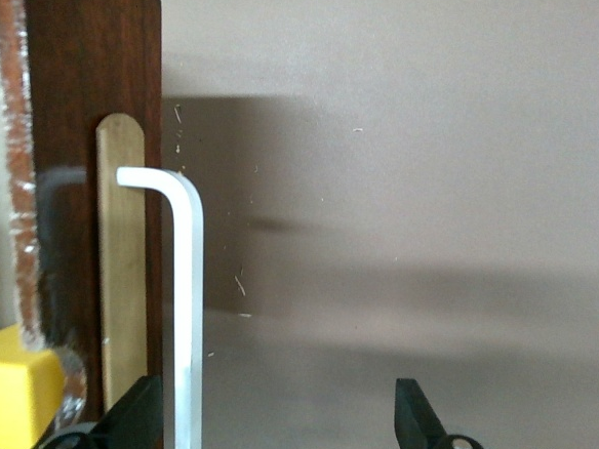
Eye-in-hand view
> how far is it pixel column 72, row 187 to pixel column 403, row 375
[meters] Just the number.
0.260
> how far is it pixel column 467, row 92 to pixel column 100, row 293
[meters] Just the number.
0.248
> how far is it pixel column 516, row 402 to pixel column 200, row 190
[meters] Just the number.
0.286
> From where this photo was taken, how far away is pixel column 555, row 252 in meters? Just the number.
0.265
